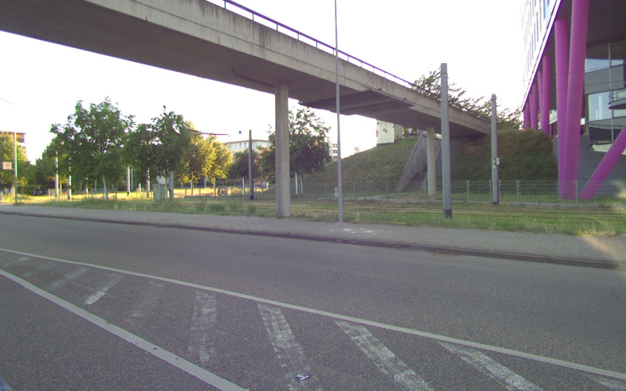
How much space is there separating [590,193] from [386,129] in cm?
2431

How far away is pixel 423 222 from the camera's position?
13602mm

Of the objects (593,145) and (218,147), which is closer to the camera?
(593,145)

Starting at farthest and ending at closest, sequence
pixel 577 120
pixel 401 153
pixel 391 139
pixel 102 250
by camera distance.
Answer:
pixel 391 139 → pixel 401 153 → pixel 577 120 → pixel 102 250

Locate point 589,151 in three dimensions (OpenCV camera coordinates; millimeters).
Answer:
(21984, -3454, 31990)

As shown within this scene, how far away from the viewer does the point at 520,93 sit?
6048cm

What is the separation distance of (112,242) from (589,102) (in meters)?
36.4

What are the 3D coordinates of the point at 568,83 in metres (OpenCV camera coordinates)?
(14.35, -6.15, 22.35)

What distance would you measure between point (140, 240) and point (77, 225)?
677 centimetres

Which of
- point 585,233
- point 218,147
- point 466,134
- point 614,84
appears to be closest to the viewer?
point 585,233

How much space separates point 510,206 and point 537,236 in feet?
39.3

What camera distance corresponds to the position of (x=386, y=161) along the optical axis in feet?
141

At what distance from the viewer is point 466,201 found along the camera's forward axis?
2328 centimetres

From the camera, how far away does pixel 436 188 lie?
3216cm

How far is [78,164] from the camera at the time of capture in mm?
26860

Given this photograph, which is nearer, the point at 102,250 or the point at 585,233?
the point at 102,250

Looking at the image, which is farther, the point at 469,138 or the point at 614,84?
the point at 469,138

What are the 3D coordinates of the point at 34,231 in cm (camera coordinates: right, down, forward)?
(-976, 125, 1306)

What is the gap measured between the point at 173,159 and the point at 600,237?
20.9 meters

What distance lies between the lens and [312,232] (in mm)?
12074

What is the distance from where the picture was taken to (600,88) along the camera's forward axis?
31147 millimetres

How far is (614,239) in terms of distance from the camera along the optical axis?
978cm

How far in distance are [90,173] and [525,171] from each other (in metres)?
34.1
